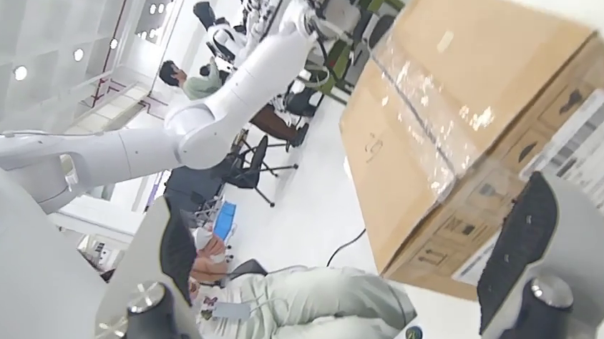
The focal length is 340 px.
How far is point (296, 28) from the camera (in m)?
0.62
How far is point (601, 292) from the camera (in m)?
0.07
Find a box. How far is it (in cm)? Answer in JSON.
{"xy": [478, 93], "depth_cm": 26.6}
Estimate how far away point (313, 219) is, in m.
2.58
